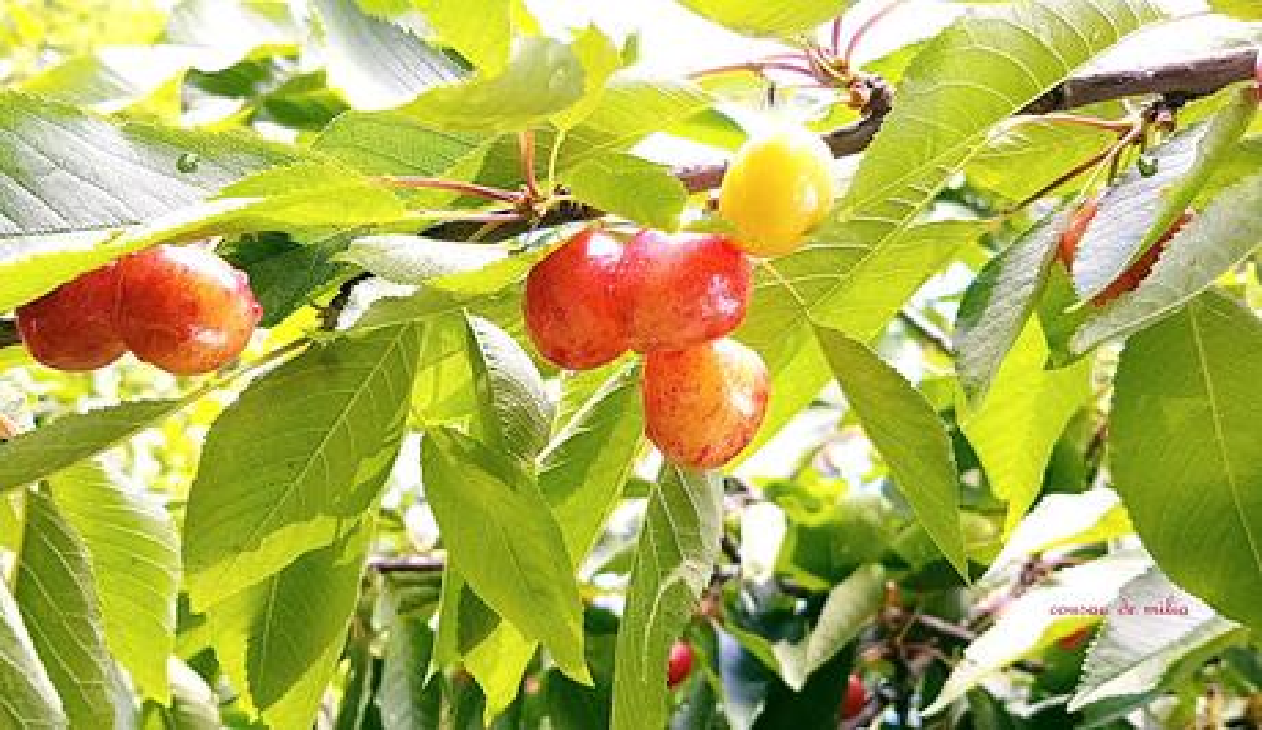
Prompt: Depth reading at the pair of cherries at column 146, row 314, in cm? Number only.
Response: 44.8

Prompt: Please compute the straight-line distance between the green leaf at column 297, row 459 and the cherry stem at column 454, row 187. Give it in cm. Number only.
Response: 6.4

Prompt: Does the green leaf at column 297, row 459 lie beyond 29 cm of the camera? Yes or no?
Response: Yes

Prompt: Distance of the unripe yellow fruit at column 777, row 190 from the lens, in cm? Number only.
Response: 43.1

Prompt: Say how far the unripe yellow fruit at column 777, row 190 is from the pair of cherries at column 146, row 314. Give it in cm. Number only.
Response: 11.2

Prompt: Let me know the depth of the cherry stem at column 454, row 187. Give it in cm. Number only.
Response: 46.2

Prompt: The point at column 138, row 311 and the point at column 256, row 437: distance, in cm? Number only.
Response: 4.5

